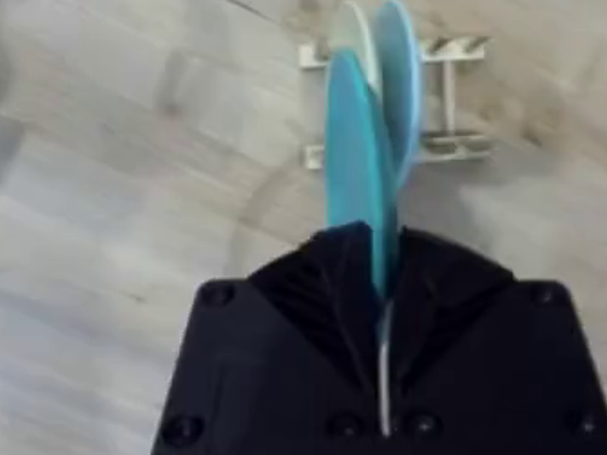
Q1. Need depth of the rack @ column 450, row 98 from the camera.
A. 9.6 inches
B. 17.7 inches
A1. B

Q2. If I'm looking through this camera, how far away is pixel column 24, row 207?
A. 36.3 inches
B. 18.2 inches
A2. B

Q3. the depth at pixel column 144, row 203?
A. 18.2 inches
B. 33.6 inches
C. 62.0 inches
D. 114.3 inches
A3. A

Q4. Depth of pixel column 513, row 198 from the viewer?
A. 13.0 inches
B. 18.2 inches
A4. B

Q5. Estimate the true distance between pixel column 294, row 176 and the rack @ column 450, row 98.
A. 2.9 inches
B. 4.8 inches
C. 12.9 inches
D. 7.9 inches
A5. B

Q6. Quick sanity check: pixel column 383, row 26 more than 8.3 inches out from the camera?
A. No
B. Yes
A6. B

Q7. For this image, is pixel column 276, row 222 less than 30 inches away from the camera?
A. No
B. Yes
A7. B

